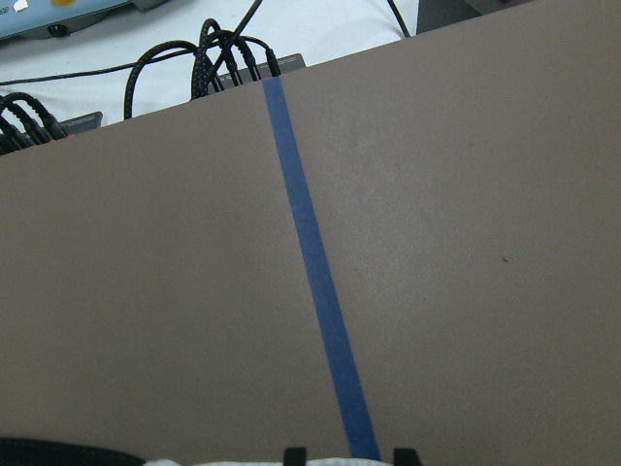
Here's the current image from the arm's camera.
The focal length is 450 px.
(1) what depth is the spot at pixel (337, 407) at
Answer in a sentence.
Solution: Along the camera's viewing axis, the spot at pixel (337, 407) is 16.9 centimetres out.
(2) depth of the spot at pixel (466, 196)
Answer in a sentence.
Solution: Relative to the camera, the spot at pixel (466, 196) sits at a depth of 20.1 centimetres.
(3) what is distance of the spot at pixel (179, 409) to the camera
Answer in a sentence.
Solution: The distance between the lens and the spot at pixel (179, 409) is 17.6 centimetres.
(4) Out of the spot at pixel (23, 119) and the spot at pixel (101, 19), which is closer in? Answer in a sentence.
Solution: In the comparison between the spot at pixel (23, 119) and the spot at pixel (101, 19), the closer to the camera is the spot at pixel (23, 119).
